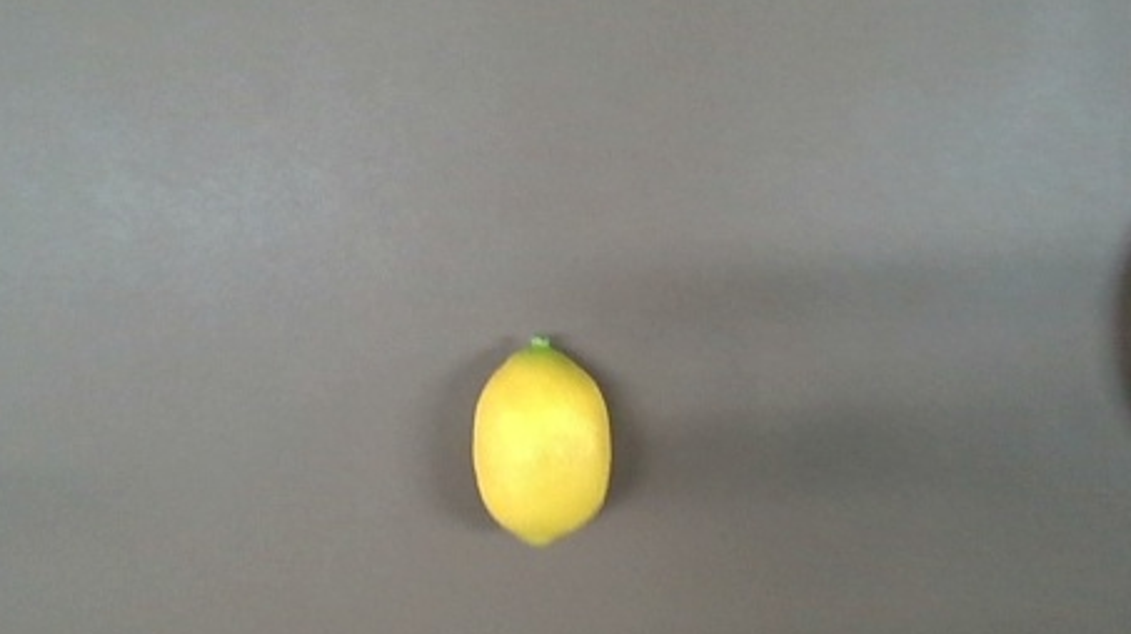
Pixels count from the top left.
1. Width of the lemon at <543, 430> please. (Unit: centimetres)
6.0 cm
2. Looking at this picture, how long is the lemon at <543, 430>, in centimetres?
9.5 cm
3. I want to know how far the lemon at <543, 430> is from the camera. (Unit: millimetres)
425 mm
